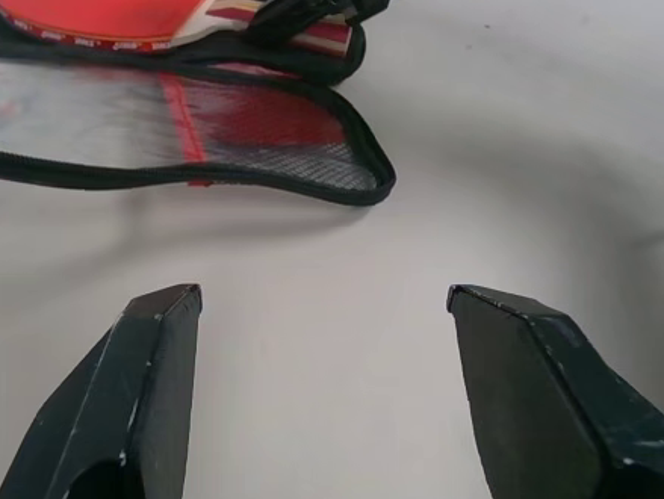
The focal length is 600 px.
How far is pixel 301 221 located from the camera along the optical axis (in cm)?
29.8

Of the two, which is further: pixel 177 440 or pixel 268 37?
pixel 268 37

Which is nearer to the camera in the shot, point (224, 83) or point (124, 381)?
point (124, 381)

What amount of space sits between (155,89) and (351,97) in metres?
0.120

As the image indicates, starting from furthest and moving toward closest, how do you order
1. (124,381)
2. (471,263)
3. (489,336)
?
(471,263) → (489,336) → (124,381)

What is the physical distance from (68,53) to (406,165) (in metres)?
0.199

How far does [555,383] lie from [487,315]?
0.022m

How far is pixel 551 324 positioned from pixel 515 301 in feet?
0.039

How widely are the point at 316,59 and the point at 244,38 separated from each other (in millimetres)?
47

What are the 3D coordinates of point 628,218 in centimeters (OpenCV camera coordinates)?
(15.8, -1.7, 33.3)

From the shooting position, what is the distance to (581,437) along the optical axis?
6.5cm

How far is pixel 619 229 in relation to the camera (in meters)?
0.327

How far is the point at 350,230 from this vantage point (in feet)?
0.977

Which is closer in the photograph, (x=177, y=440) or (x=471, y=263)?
(x=177, y=440)

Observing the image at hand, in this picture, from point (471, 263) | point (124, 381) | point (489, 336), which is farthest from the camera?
point (471, 263)

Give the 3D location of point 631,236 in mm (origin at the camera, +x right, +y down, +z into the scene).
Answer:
(156, -7, 325)

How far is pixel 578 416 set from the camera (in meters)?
0.066

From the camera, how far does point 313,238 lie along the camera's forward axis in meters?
0.291

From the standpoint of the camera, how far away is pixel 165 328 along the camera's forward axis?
73 millimetres

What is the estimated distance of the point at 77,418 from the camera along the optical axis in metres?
0.061

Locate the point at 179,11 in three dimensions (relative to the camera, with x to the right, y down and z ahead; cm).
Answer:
(-9.9, -15.5, 37.8)

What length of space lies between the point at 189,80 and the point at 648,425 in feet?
1.034

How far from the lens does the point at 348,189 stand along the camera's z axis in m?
0.300
